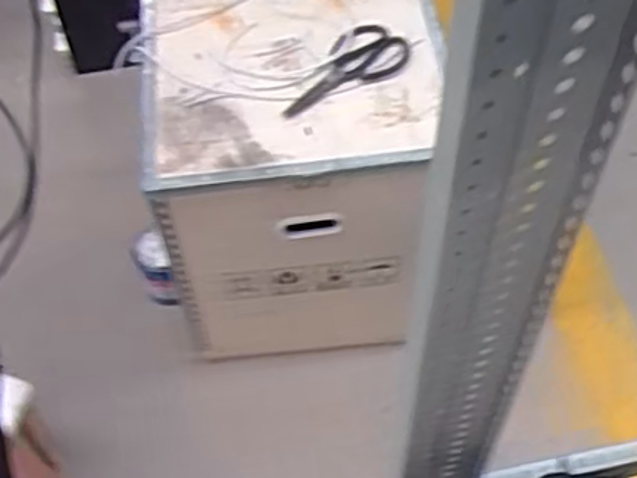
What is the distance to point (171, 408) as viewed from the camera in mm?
1601

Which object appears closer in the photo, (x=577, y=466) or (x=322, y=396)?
(x=577, y=466)

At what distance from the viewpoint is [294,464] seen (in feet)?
4.913

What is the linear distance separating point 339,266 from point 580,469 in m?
0.594

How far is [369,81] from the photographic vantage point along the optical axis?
1.277 m

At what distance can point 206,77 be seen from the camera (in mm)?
1303

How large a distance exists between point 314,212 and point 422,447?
0.528m

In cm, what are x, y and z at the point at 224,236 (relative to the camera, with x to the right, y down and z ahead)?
(-14.1, -0.5, 131.5)

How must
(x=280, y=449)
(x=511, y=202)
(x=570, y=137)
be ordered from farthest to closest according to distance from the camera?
(x=280, y=449) > (x=511, y=202) > (x=570, y=137)

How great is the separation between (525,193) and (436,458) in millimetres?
405

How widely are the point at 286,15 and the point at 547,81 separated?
3.255 ft

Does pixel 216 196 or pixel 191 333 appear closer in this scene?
pixel 216 196

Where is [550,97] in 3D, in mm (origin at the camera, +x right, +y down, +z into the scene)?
(117, -71, 433)

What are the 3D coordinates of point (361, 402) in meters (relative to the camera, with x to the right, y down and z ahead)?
(0.075, 0.285, 1.530)

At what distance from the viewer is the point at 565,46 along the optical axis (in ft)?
1.333

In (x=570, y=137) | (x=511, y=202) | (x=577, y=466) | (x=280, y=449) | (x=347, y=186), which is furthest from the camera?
(x=280, y=449)

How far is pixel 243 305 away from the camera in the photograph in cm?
147.9

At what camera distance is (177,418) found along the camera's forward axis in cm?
158.3

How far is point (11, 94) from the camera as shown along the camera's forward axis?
7.204 ft

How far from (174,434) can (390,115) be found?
0.708m

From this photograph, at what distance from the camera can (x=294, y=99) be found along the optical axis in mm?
1266

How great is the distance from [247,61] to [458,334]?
2.587 ft
